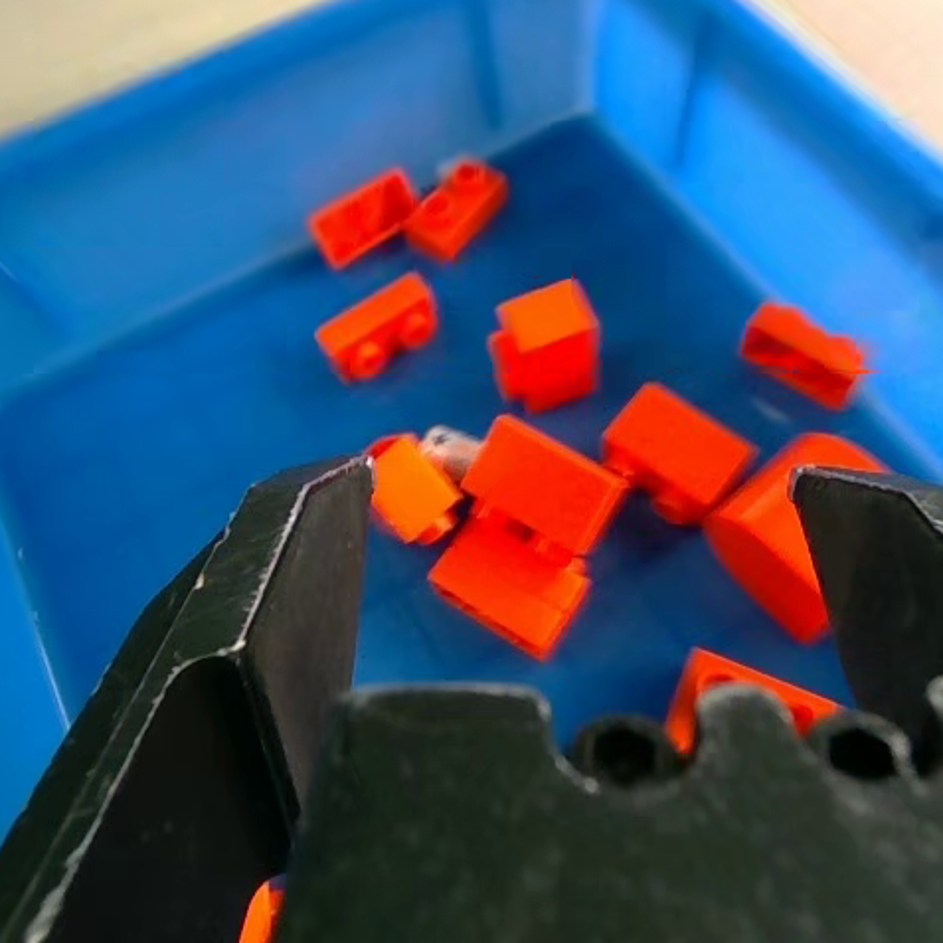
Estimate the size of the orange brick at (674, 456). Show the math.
Physical span ≈ 3.1 cm
Endpoints: (619, 415), (724, 493)
Span in pixels = √((724 - 619)² + (493 - 415)²) = 131 px
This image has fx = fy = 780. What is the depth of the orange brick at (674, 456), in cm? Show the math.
Distance from the camera = focal length · physical span / span in pixels = 780 · 3.1 / 131 = 18.5 cm
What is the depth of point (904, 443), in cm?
19.4
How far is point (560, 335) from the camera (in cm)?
18.3
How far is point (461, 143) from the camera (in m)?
0.243
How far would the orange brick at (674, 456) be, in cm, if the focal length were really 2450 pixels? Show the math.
Distance from the camera = focal length · physical span / span in pixels = 2450 · 3.1 / 131 = 58.0 cm
